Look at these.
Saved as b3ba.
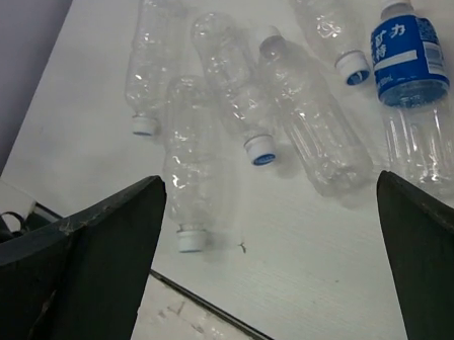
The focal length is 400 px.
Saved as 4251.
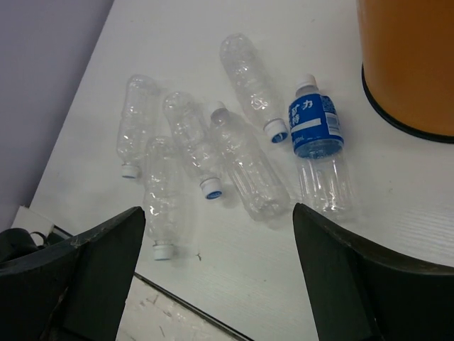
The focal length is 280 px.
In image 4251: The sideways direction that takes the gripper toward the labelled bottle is right.
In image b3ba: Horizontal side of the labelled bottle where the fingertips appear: left
